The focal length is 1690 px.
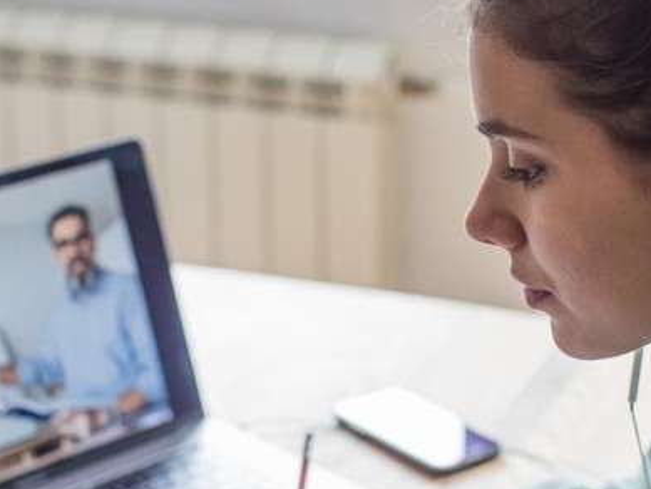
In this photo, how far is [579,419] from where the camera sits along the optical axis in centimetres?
146

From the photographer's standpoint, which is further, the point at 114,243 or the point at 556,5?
the point at 114,243

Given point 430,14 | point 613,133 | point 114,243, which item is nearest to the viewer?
point 613,133

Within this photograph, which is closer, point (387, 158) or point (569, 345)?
point (569, 345)

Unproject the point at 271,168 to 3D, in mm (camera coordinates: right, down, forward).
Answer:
(-78, -110, 2460)

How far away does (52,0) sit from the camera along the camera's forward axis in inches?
104

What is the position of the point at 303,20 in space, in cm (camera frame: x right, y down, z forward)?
(-3, -33, 248)

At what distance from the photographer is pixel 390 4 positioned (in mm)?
2417

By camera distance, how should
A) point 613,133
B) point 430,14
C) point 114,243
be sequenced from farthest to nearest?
1. point 430,14
2. point 114,243
3. point 613,133

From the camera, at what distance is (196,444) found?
4.53 feet

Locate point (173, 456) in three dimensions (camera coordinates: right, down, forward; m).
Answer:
(-0.12, 0.17, 1.36)

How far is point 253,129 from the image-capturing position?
8.03ft

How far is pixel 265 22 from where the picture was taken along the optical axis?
8.22ft

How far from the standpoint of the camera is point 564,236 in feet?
3.04

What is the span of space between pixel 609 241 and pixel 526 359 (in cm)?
66

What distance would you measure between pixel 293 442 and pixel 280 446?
0.04ft

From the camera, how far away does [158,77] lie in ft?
8.21

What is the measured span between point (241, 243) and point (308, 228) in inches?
5.0

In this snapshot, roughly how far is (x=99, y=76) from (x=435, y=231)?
0.55 m

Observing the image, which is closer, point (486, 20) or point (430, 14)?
point (486, 20)

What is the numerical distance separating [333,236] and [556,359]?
0.92m

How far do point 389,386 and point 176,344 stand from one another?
0.73 ft

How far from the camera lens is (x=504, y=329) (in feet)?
5.35
